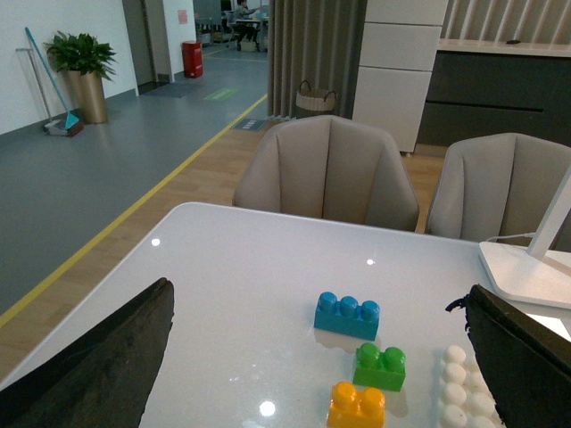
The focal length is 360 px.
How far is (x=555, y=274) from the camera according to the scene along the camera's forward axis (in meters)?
0.677

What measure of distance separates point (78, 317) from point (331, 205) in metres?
0.610

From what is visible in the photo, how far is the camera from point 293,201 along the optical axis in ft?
3.057

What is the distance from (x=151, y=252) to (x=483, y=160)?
78.7 centimetres

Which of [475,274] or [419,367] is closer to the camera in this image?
[419,367]

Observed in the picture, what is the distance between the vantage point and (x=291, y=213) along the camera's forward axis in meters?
0.949

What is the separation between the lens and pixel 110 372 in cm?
7.0

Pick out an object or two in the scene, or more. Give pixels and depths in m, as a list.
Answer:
- glossy white table (224, 295): 0.616 m
- longer blue three-stud brick (347, 314): 0.516 m
- small yellow-orange plastic two-stud block (357, 406): 0.392 m
- green two-stud brick (381, 366): 0.447 m

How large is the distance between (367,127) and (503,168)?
344 mm

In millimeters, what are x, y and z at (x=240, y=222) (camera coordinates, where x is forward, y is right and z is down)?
(839, -104, 8)

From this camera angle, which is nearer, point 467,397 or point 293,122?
point 467,397

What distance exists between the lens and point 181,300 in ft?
1.979

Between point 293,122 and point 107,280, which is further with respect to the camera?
point 293,122

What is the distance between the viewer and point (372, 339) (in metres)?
0.529

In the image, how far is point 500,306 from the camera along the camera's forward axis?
8.7 cm

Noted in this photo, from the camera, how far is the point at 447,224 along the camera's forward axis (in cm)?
84.5

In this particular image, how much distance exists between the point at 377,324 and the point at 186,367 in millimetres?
275

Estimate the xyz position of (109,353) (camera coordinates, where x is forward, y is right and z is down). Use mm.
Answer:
(70, -35, 27)
